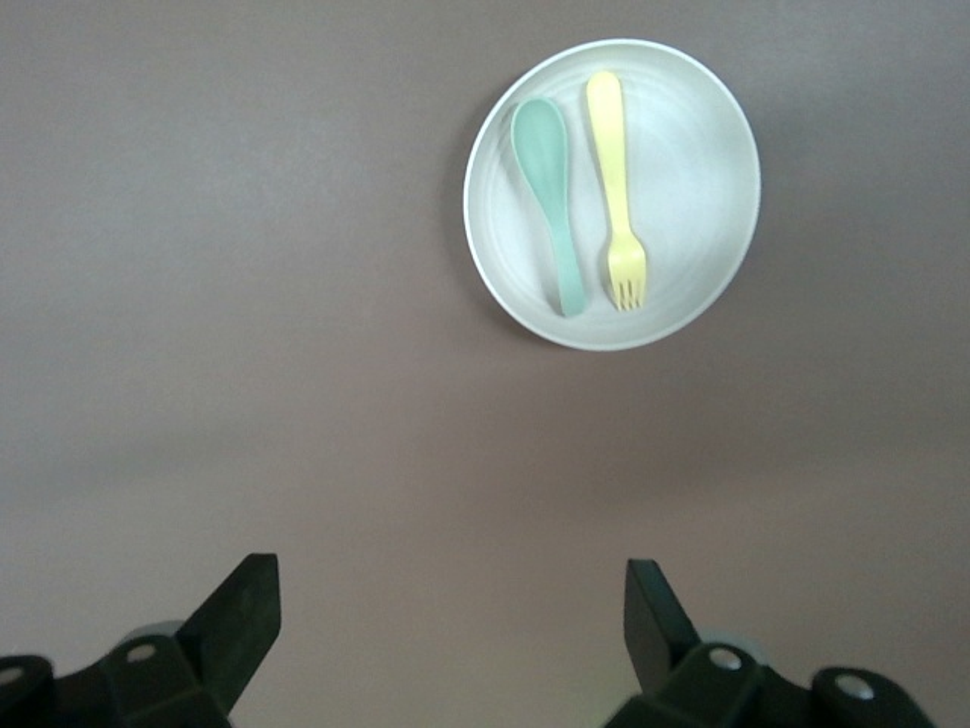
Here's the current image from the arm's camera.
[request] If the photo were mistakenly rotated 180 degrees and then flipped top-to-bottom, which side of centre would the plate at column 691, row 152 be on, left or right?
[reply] Left.
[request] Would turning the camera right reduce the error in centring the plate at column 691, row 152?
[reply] Yes.
